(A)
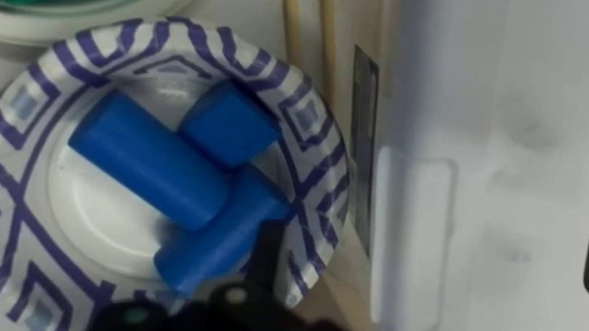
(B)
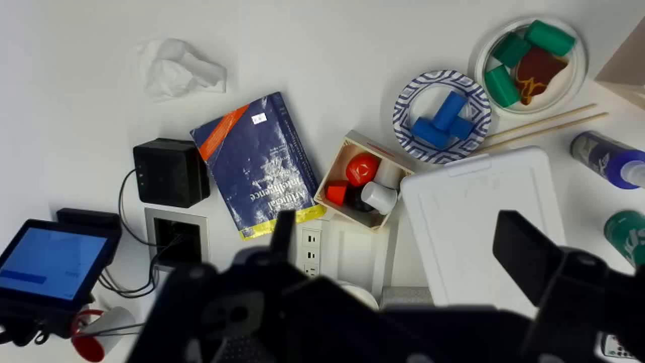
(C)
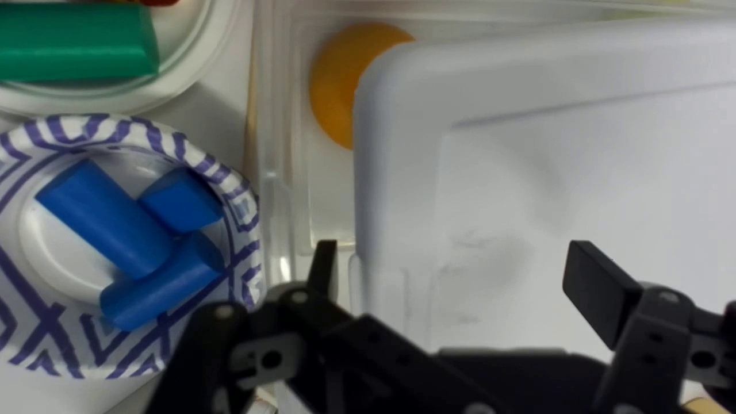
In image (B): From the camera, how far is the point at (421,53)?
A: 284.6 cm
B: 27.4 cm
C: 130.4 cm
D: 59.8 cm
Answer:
D
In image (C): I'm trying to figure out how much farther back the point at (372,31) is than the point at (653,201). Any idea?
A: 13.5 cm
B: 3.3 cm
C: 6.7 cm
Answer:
B
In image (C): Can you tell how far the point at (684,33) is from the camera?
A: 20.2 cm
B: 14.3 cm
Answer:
B
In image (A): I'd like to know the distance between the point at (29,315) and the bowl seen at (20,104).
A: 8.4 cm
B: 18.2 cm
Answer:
A
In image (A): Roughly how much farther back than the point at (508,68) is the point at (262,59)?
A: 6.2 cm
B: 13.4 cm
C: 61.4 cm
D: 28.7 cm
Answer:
A
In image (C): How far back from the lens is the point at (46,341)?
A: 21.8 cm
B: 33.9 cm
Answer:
A
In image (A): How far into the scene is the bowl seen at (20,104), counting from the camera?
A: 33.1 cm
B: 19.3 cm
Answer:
B
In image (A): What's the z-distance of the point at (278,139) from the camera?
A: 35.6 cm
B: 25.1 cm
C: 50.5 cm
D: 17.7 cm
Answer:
B
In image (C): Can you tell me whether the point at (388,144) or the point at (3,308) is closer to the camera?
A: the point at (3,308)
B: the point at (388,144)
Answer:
B
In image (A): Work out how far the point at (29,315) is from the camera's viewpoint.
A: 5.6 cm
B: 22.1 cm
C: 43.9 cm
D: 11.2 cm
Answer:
B
